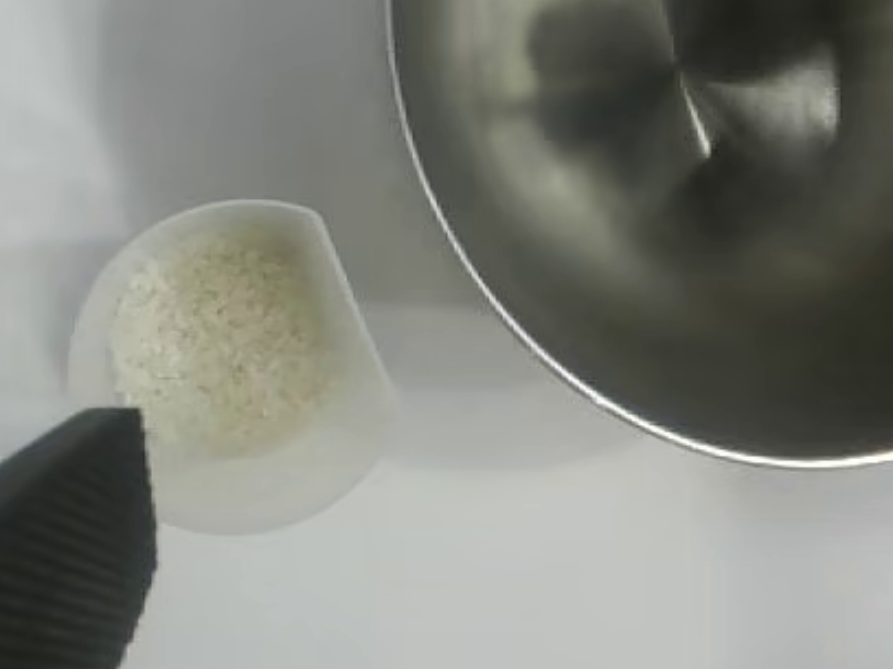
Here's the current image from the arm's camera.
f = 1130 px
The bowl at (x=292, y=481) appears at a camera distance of 30 centimetres.
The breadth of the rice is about 5 centimetres.
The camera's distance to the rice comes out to 30 centimetres.
